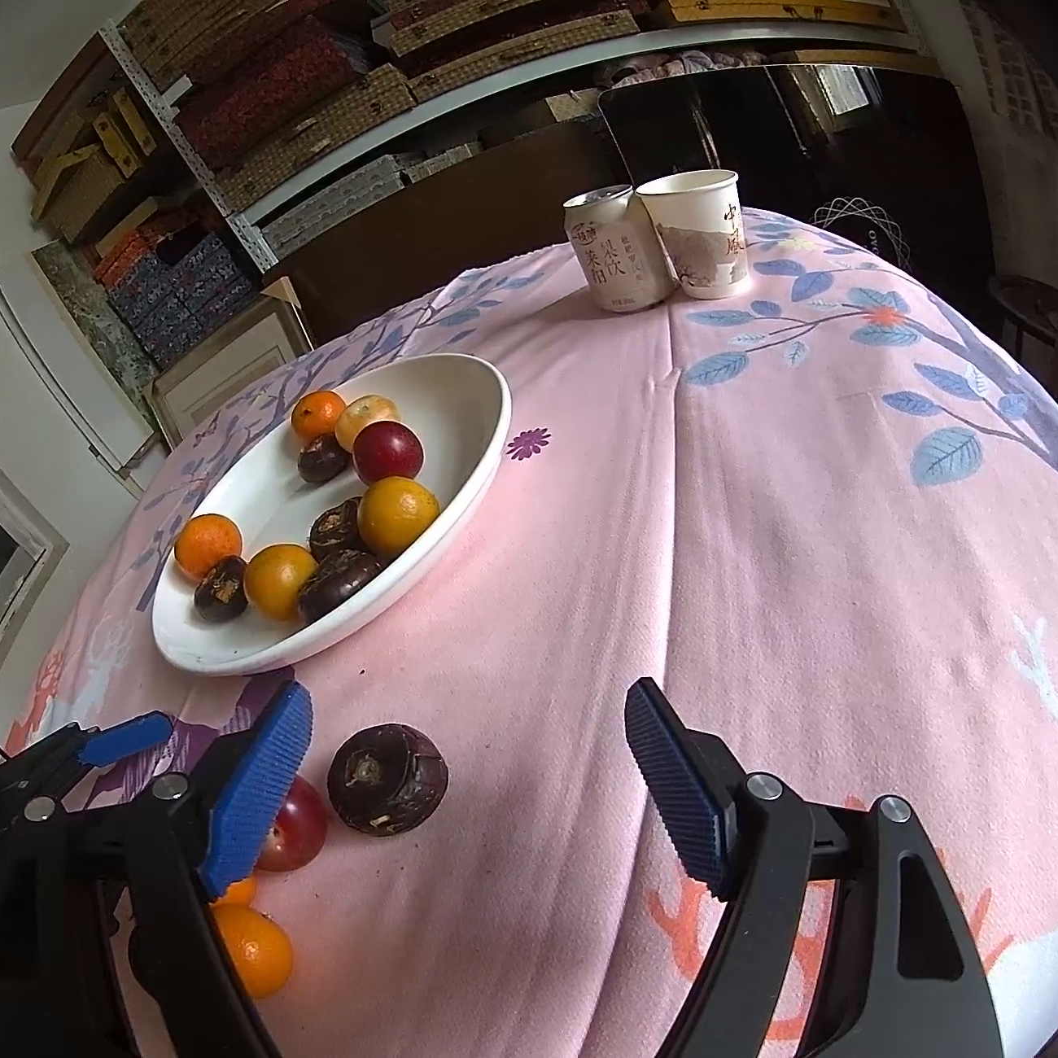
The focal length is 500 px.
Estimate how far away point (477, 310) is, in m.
0.45
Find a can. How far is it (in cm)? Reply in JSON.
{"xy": [609, 225], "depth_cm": 27.6}
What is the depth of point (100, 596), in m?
0.43
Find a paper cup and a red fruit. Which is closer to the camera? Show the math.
Paper cup: pixel (695, 211), depth ≈ 23.5 cm
Red fruit: pixel (387, 449), depth ≈ 26.2 cm
Comparison: 23.5 < 26.2
Closer: paper cup
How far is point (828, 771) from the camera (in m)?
0.10
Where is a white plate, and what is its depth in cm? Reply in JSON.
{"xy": [456, 402], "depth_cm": 30.4}
